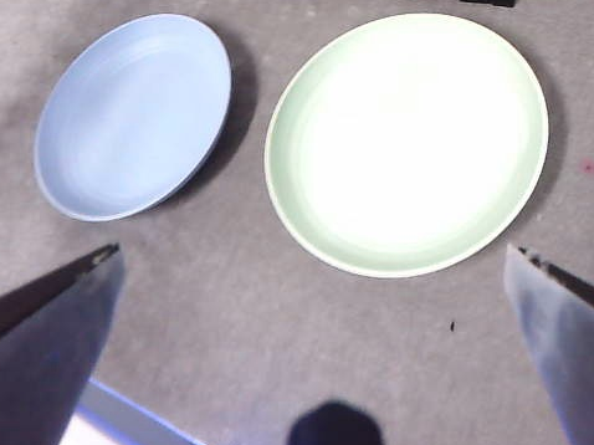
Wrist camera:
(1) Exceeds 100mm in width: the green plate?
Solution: yes
